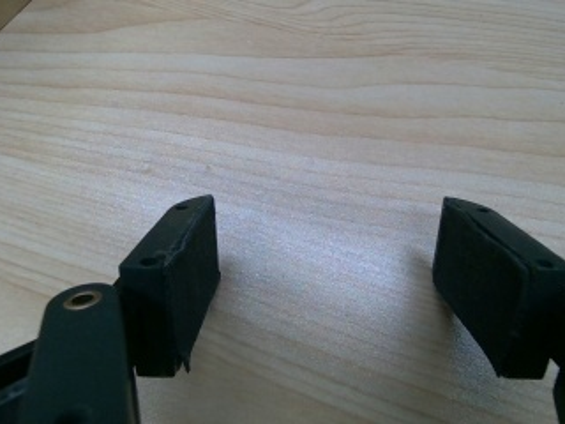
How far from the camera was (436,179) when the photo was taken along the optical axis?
4.77 inches

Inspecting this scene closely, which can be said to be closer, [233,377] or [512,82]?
[233,377]

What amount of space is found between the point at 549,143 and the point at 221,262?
4.56 inches

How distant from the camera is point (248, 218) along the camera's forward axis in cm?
11.6

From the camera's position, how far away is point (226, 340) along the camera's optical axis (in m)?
0.099

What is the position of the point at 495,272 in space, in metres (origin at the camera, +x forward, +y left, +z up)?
(0.070, -0.040, -0.011)

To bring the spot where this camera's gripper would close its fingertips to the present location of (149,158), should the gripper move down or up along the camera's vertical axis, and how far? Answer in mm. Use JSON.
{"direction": "up", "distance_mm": 24}

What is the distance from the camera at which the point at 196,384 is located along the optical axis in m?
0.094

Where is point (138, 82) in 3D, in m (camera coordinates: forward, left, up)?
(0.145, 0.054, 0.048)

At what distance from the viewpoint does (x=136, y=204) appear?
0.392ft

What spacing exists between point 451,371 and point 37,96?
162 millimetres

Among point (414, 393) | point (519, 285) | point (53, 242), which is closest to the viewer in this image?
point (519, 285)

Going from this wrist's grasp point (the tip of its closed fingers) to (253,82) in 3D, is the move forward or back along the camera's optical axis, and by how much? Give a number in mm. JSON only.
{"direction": "forward", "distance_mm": 32}

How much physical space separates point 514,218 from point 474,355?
4.5 cm

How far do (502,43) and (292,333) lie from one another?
142 millimetres

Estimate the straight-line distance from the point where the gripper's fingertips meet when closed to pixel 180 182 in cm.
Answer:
4.9

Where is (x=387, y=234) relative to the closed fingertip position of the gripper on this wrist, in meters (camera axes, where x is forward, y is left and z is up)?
(0.000, -0.018, 0.000)

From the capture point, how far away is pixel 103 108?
139mm

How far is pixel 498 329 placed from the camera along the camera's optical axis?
0.227 feet

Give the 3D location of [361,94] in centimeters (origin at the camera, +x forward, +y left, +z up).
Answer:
(14.0, -2.9, 4.3)

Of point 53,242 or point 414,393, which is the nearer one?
point 414,393

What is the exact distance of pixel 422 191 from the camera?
0.119 metres

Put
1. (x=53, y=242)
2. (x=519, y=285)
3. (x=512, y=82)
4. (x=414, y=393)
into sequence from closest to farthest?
1. (x=519, y=285)
2. (x=414, y=393)
3. (x=53, y=242)
4. (x=512, y=82)

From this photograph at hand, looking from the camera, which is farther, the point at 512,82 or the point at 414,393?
the point at 512,82

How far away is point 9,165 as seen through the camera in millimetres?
128

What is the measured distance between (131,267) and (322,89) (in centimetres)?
10.3
